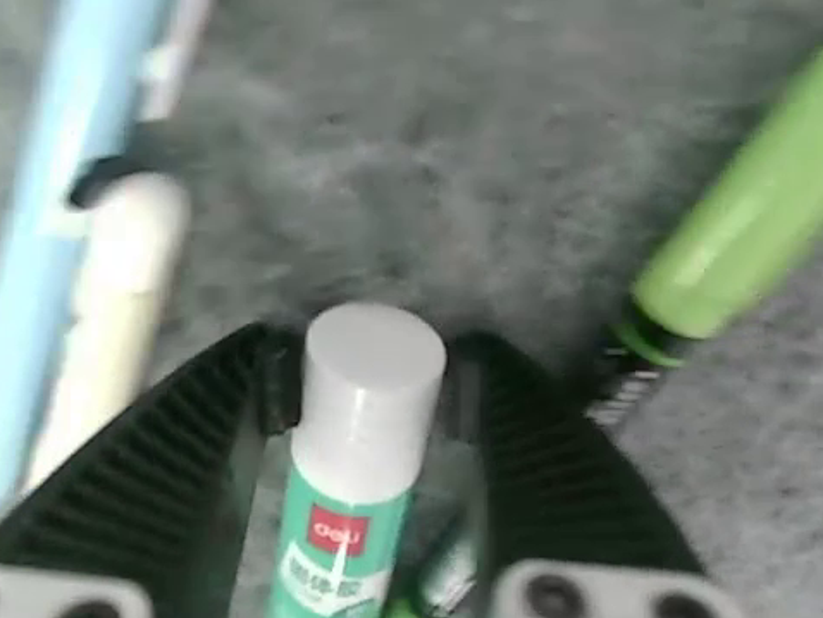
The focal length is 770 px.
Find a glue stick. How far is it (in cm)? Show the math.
Pixel: (353, 474)
Endpoints: (291, 459), (413, 479)
Span in the image = sqrt((413 - 291)**2 + (479 - 459)**2) = 124 px
Actual span ~ 1.9 cm
Distance = focal length * actual span / span in the image = 770 * 1.9 / 124 = 11.8 cm
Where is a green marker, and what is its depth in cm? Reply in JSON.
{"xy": [760, 205], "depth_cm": 10.1}
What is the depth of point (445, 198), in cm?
10.9
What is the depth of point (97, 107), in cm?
10.1
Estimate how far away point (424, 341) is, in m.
0.115
